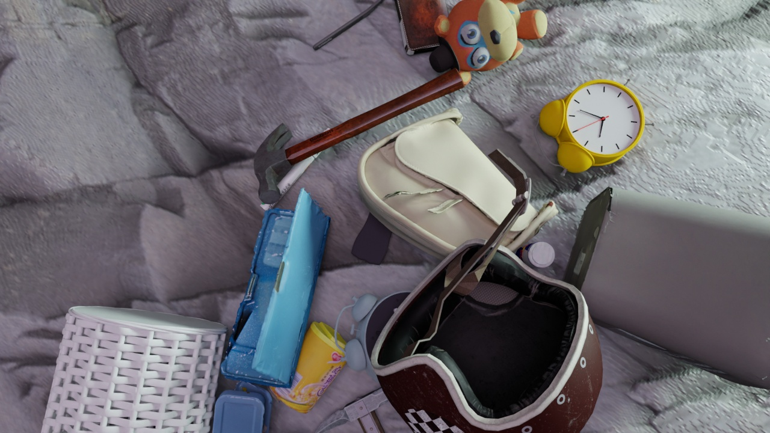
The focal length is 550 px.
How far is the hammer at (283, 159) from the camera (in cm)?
73.5
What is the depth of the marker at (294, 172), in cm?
77.8
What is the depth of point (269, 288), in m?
0.634
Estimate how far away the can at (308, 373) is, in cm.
71.8
